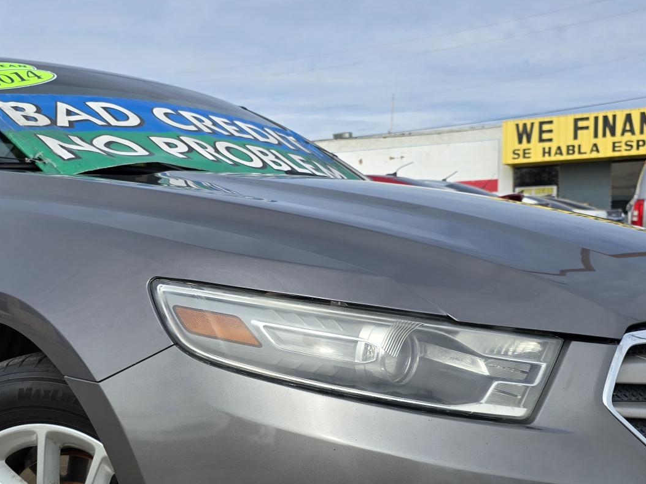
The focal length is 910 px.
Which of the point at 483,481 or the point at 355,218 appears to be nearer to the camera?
the point at 483,481

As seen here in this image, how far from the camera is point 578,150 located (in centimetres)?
3298

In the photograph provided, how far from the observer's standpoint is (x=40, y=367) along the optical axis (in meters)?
1.62

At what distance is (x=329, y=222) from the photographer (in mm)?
1651

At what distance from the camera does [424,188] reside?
2654mm

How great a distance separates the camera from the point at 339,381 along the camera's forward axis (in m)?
1.36

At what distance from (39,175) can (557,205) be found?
48.7ft

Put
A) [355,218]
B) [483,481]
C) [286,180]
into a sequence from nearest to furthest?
[483,481], [355,218], [286,180]

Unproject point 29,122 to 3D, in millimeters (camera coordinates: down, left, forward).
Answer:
(-307, 758, 2339)

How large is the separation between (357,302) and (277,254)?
0.58 ft

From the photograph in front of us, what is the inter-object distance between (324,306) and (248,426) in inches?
8.8

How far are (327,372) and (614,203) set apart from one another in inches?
1362

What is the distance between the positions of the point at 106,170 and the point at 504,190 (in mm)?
32778

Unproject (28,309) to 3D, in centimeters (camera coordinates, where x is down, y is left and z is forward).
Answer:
(12, 54, 162)

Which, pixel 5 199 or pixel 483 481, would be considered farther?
pixel 5 199

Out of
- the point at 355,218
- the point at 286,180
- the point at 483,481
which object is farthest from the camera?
the point at 286,180

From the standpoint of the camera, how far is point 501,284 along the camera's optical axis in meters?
1.46

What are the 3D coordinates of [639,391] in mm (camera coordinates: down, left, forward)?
(233, -489, 1428)

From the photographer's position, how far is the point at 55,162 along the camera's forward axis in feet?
7.15

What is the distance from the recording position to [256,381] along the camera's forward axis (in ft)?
4.49

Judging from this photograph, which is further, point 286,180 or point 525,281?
point 286,180

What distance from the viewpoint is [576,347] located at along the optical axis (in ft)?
4.61

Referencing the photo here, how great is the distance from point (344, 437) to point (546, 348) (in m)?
0.34
